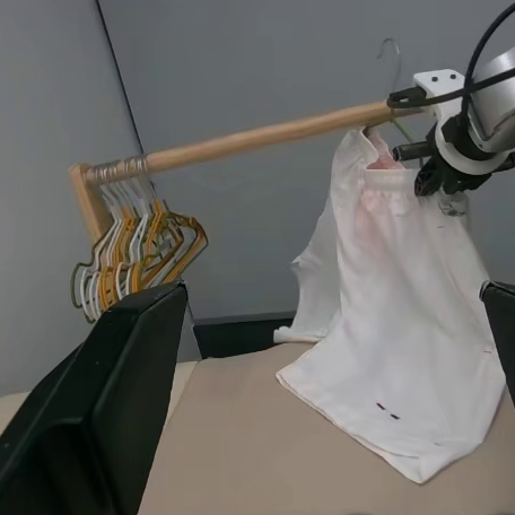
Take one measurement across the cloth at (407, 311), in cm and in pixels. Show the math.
Real size ≈ 28.6 cm
Edges: (372, 449), (438, 196)
Size in the image = sqrt((438 - 372)^2 + (449 - 196)^2) = 261 px
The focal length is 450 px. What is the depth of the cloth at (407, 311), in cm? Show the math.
Depth = focal length * real size / size in the image = 450 * 28.6 / 261 = 49.3 cm
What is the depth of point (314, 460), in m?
0.43
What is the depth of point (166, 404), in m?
0.09
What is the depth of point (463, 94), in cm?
36.8
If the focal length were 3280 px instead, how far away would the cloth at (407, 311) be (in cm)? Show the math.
Depth = focal length * real size / size in the image = 3280 * 28.6 / 261 = 359.4 cm
